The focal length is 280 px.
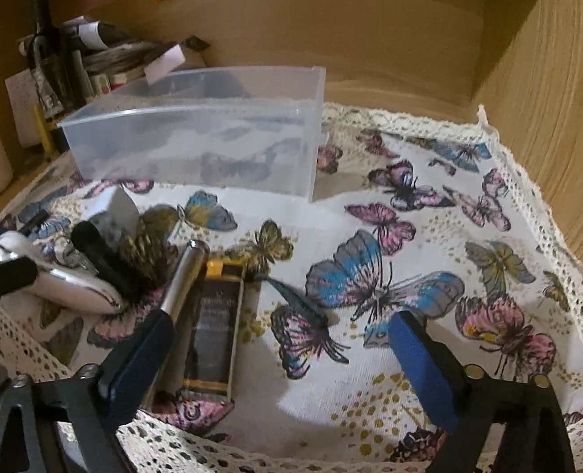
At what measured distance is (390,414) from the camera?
0.099m

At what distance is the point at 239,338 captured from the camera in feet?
0.433

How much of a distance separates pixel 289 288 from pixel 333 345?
0.043m

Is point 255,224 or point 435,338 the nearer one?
point 435,338

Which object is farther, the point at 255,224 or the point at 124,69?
the point at 124,69

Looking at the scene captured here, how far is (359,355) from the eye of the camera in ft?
0.400

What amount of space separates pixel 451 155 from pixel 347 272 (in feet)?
0.757

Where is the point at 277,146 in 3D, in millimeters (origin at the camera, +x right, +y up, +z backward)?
(-10, 64, -187)

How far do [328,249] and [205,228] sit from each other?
8.7 cm

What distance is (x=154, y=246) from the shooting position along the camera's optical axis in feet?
0.573

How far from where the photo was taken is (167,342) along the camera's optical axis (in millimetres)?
97

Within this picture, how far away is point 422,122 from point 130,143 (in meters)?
0.342

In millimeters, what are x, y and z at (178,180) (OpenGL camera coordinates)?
(-100, 50, -225)

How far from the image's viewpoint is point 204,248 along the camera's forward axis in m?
0.165

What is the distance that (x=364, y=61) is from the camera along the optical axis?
0.341 meters

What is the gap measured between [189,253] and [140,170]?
0.124m

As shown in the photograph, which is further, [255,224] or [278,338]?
[255,224]

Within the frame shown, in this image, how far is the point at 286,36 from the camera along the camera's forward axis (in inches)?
13.17

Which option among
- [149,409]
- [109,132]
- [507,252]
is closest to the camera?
[149,409]

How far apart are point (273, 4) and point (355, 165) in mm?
291

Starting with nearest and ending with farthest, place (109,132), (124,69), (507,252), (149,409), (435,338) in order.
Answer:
(149,409) < (435,338) < (507,252) < (109,132) < (124,69)

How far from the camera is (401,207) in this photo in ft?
0.694

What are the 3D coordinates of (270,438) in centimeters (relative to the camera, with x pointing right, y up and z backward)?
(-0.8, -8.4, -9.2)
